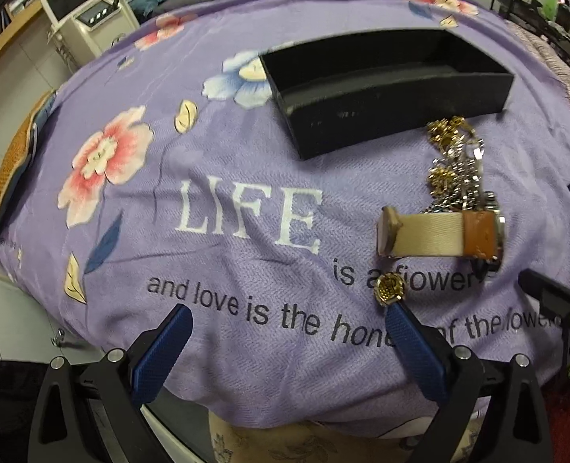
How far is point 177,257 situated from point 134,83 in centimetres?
33.6

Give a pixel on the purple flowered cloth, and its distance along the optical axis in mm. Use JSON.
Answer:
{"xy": [211, 164], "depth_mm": 154}

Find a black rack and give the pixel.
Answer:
(528, 11)

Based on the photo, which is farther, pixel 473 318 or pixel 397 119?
pixel 397 119

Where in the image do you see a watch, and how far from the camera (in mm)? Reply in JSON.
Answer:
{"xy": [437, 232], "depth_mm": 73}

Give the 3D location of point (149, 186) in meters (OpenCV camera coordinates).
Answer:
(-0.105, -0.035, 0.166)

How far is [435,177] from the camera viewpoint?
0.120 m

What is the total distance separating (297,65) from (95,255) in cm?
22.8

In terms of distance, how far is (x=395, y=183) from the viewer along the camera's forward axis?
132mm

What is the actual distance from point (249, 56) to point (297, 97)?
0.128 metres

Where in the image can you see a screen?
(80, 6)

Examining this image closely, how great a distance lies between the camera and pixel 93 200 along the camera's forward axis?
0.178m

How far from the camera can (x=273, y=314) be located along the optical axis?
117mm

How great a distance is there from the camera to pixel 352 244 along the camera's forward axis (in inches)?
4.89

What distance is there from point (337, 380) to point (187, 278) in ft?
0.336

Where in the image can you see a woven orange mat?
[8,172]

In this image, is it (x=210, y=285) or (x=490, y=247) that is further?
(x=210, y=285)

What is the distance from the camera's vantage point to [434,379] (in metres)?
0.058

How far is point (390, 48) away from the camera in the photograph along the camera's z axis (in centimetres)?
16.1

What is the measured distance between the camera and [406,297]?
4.25 inches

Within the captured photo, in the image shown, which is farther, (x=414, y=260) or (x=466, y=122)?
(x=466, y=122)

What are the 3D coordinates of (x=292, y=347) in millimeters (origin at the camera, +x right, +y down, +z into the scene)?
(3, 57, 110)

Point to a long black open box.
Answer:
(386, 81)
